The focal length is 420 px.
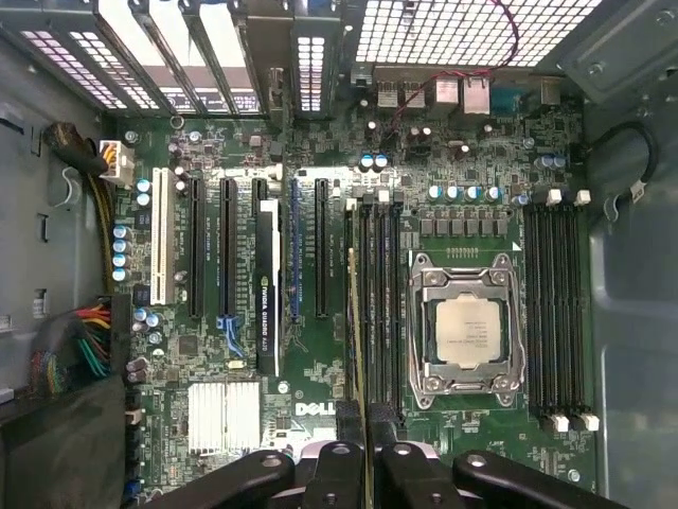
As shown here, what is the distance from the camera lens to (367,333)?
27.6cm

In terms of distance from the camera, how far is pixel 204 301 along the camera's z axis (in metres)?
0.273

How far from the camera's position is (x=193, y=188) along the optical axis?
0.879 feet

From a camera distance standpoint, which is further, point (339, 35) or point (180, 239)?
point (180, 239)

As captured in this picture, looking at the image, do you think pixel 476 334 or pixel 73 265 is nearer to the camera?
pixel 73 265

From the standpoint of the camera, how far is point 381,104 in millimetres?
272

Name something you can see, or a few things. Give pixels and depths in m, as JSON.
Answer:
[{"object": "white end clips", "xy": [380, 198], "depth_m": 0.265}]

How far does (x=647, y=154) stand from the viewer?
24.1cm

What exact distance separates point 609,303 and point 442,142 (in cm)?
15.6

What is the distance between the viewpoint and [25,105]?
7.86 inches

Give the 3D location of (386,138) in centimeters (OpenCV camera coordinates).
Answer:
(3.2, -8.1, 27.9)

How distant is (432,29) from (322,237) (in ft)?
0.436

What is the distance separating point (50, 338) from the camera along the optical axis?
203mm

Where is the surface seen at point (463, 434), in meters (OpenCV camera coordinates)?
(0.083, 0.117, 0.279)

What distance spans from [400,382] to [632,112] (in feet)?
0.709

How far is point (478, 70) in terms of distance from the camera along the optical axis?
0.258 m

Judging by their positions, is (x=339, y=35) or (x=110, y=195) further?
(x=110, y=195)

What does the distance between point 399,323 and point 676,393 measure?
15.5 centimetres
